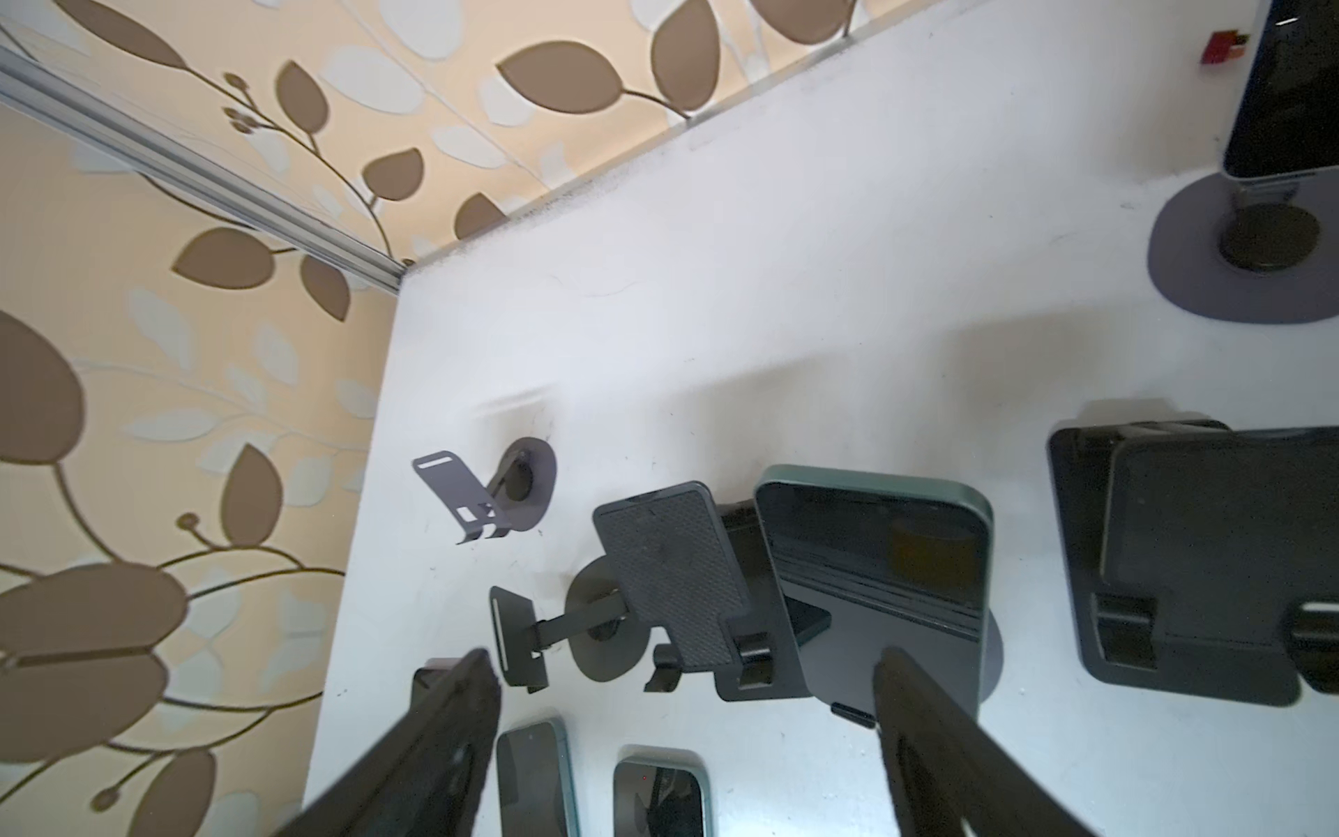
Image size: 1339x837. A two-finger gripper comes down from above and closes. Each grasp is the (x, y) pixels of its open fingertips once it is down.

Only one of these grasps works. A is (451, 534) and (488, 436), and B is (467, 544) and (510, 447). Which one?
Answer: A

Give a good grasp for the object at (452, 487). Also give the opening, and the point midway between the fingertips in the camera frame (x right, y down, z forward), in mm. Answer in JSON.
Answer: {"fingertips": [[444, 543], [467, 433]], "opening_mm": 86, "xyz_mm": [-194, 64, 396]}

